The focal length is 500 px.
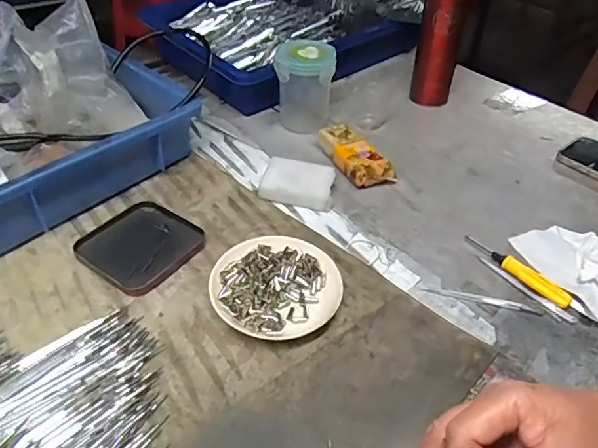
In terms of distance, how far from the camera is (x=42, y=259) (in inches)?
19.42

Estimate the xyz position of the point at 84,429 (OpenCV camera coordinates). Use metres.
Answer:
(-0.149, 0.144, 0.347)

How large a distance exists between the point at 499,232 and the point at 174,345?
0.35m

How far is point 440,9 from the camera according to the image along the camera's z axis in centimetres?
63.8

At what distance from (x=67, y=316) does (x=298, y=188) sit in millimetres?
266

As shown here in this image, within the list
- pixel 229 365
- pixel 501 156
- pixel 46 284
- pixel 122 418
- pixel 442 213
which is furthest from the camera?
pixel 501 156

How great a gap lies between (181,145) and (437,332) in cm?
37.5

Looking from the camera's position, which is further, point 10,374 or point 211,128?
point 211,128

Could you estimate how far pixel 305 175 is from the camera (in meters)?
0.58

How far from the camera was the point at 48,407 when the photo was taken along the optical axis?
0.36 meters

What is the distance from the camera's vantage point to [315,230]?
1.768ft

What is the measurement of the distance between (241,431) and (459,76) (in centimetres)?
66.5

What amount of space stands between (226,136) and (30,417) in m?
0.41

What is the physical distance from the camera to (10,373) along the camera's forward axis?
1.280ft

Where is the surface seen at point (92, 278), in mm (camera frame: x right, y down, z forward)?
(-197, 52, 475)

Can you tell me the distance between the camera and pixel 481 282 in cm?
48.6

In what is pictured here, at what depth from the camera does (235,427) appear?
0.37 m

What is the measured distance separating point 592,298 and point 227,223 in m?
0.37

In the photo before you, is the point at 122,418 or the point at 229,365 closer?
the point at 122,418

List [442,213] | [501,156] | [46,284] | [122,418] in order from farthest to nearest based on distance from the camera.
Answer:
1. [501,156]
2. [442,213]
3. [46,284]
4. [122,418]

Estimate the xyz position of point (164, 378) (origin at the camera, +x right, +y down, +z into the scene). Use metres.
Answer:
(-0.108, 0.125, 0.400)

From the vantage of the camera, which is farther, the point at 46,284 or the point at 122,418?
the point at 46,284

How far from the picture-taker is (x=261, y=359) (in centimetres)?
41.8
